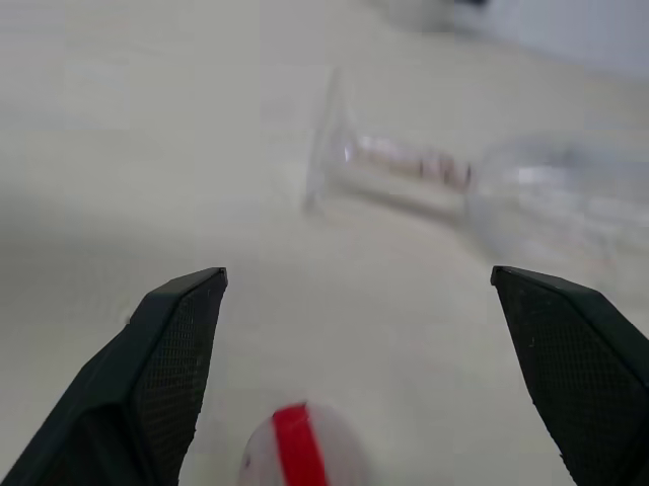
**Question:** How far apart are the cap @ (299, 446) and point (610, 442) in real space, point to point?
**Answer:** 8.0 cm

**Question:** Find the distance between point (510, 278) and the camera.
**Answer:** 9.3 cm

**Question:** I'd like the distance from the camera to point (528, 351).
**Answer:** 8.6 cm

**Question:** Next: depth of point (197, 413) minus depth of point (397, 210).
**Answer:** -14.3 cm

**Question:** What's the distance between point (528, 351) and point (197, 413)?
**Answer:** 7.1 cm

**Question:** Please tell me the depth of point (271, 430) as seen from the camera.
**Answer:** 11.8 cm

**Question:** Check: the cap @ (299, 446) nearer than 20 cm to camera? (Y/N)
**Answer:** Y

